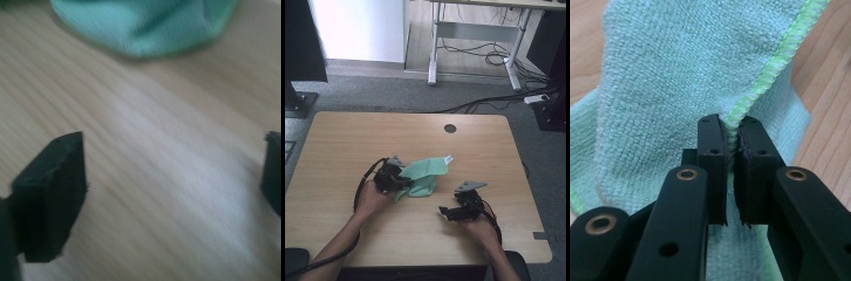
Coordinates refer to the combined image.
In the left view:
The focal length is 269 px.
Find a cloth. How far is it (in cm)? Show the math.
Pixel: (142, 15)
Edges: (64, 21), (227, 21)
Apparent size = 227 − 64 = 163 px
Physical size ≈ 9.5 cm
Depth = focal length × physical size / apparent size = 269 × 9.5 / 163 = 15.7 cm
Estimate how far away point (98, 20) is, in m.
0.152
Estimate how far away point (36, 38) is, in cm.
15.9
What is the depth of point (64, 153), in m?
0.078
